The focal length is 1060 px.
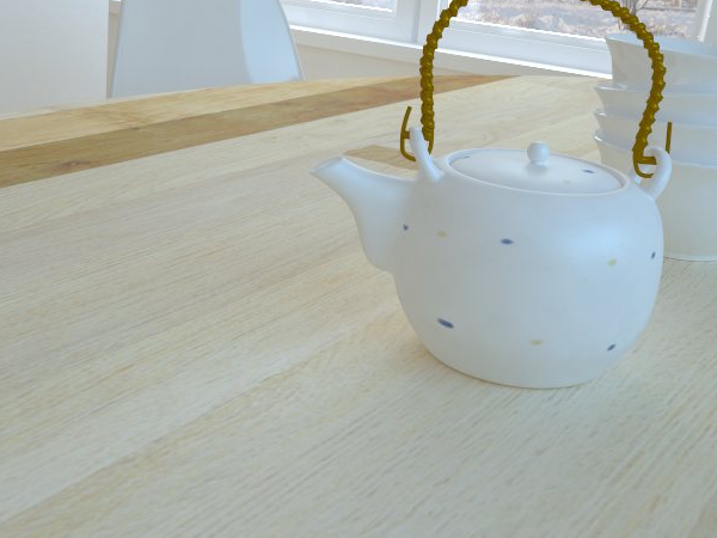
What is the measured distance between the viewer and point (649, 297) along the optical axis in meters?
0.56

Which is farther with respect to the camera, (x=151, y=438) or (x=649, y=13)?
(x=649, y=13)

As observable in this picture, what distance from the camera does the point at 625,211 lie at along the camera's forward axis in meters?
0.54

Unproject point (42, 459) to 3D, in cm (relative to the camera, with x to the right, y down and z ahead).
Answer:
(-14, 8, 46)

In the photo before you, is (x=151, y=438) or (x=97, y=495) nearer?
(x=97, y=495)

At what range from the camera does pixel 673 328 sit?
2.21 ft

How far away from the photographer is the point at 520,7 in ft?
10.8

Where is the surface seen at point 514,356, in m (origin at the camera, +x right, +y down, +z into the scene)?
(0.08, 0.04, 0.55)

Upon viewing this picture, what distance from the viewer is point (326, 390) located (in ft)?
1.80

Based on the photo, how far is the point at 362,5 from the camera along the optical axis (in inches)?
141

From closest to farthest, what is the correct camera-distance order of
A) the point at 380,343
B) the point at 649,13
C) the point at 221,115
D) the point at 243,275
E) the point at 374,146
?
the point at 380,343
the point at 243,275
the point at 374,146
the point at 221,115
the point at 649,13

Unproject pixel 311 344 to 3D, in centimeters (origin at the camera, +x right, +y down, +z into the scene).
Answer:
(-3, 4, 60)

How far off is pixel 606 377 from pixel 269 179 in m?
0.42

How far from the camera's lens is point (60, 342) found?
22.6 inches

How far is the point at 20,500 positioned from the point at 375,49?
10.2ft

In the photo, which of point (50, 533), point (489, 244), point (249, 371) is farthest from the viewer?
point (249, 371)

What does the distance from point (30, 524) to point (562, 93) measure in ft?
4.09

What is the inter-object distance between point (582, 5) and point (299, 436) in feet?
9.53

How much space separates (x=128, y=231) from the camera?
2.50 feet

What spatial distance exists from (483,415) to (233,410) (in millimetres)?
124

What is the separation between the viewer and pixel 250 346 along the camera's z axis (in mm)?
590

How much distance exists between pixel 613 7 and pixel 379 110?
750mm

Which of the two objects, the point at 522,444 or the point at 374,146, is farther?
the point at 374,146
